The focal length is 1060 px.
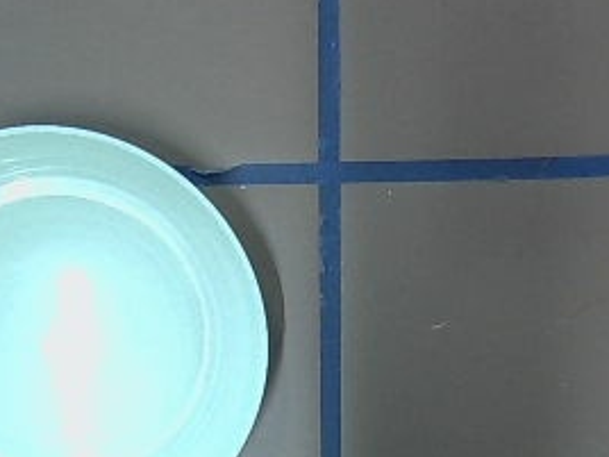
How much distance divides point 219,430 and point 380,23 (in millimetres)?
200

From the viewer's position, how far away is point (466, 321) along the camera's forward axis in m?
0.502

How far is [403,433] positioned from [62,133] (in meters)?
0.211

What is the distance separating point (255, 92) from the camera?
49.5 centimetres

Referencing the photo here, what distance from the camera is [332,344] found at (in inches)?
19.81

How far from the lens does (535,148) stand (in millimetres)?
497

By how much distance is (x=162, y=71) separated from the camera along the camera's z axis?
495 millimetres

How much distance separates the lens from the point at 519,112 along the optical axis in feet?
1.625

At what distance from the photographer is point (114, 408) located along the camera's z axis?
500 mm

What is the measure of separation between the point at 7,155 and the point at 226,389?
14.5 cm

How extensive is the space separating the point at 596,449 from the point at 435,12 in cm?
21.9

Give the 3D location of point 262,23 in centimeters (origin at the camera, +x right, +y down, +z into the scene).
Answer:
(-1.9, -9.1, 49.3)

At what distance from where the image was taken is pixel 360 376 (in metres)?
0.504

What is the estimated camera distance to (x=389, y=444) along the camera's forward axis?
50.6 cm

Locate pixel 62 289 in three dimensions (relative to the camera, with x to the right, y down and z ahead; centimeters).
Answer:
(-11.3, 2.9, 49.6)

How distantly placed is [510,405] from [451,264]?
0.074m

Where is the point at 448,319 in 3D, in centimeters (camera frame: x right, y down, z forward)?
(6.8, 4.3, 50.2)

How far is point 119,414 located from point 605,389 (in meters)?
0.232
